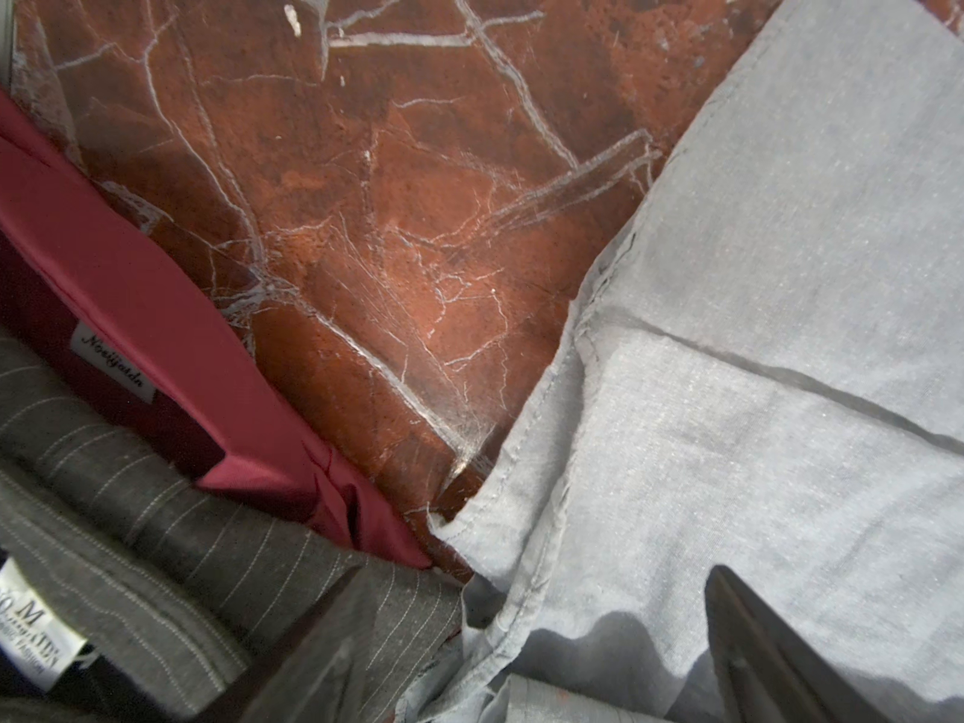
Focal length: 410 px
> Along the gripper's forward direction, how far do the fingertips have left to the maroon cloth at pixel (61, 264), in metres?
0.055 meters forward.
> Give the lateral move that would center the gripper on the maroon cloth. (in metres)
From here, 0.135 meters to the left.
